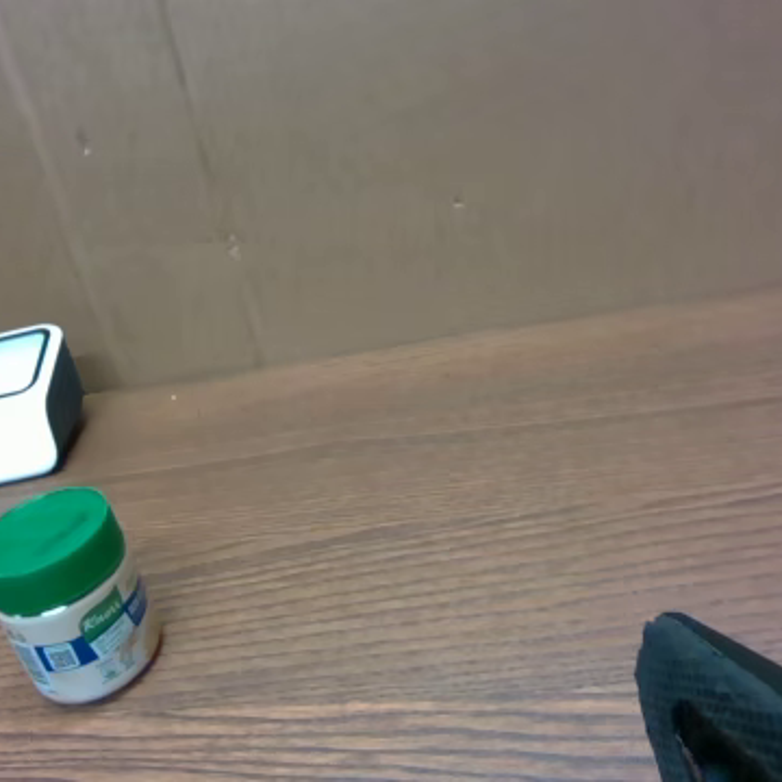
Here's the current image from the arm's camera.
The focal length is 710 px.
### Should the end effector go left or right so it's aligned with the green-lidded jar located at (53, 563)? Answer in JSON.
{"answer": "left"}

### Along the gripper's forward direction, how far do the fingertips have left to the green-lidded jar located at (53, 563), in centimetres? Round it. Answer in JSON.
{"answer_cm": 17}

